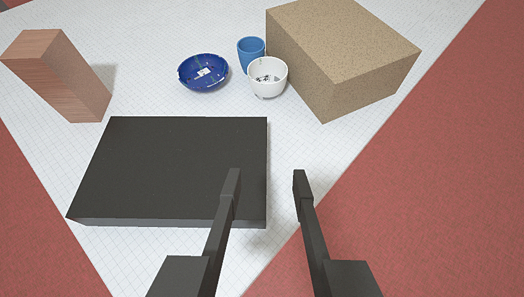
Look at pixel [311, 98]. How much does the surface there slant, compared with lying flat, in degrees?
90

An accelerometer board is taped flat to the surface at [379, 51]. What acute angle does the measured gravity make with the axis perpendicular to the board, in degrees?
0

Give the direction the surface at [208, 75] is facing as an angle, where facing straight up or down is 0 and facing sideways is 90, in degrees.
0

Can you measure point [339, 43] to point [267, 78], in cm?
13.8

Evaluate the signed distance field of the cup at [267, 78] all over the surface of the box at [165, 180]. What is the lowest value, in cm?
5.9

